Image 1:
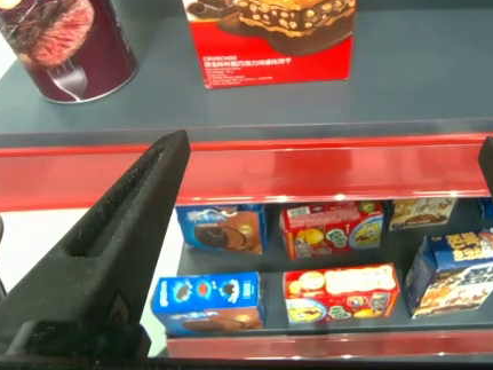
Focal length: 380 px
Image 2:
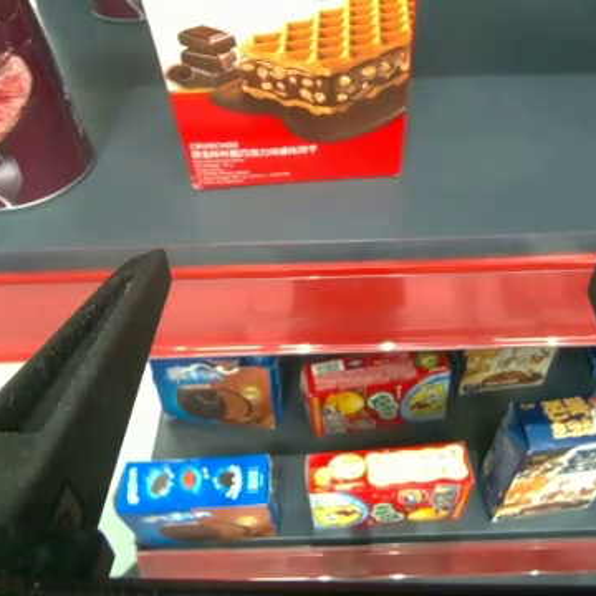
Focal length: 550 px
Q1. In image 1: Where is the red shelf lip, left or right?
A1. right

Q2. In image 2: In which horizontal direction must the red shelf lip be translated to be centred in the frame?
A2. left

